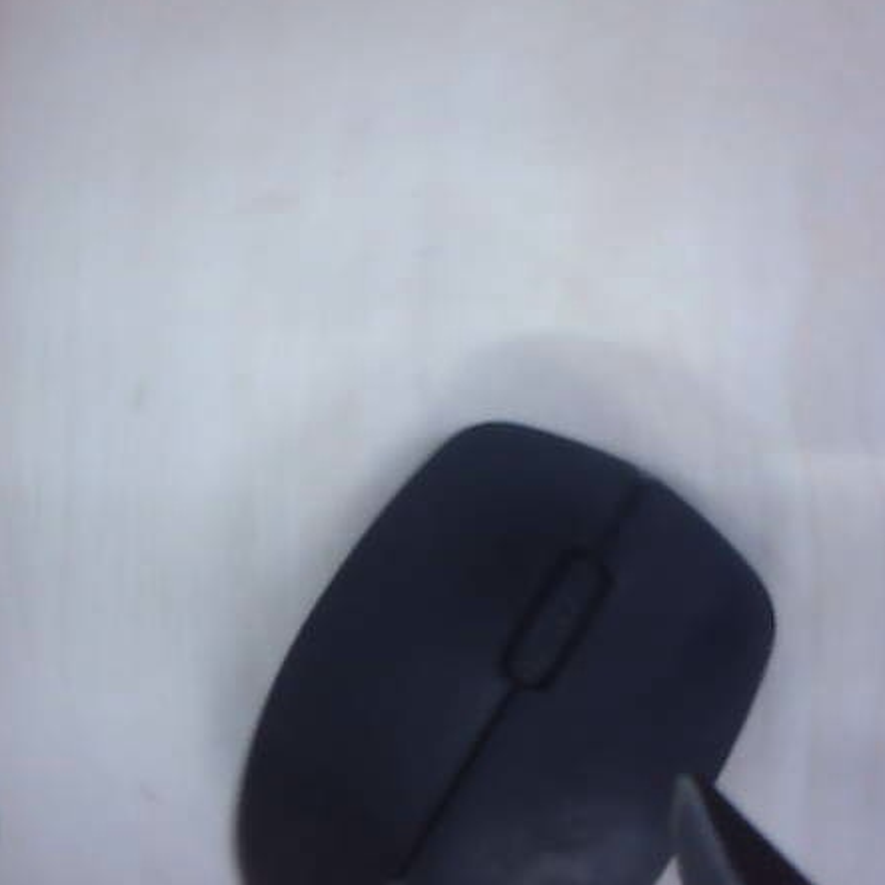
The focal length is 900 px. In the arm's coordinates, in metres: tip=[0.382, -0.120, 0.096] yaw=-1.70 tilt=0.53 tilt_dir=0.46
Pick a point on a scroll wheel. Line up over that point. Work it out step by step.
Scroll wheel: pixel (548, 622)
Where the gripper would land: (415, 687)
Error right in the picture ~ 0.018 m
Error up in the picture ~ 0.010 m
Picture right, in the arm's axes = (cos(yaw), sin(yaw)) = (cos(-1.70), sin(-1.70)) = (-0.129, -0.992)
Picture up, in the arm's axes = (-sin(yaw), cos(yaw)) = (0.992, -0.129)
Move = error right * picture right + error up * picture up = 0.018 * (-0.129, -0.992) + 0.010 * (0.992, -0.129) = (0.008, -0.019) m
Goal = tip + move = (0.382, -0.120) + (0.008, -0.019) = (0.390, -0.139) m
Length of the move = sqrt(0.008**2 + (-0.019)**2) = 0.021 m
Lined up already (within 0.02 m)? 0.021 >= 0.02, so no
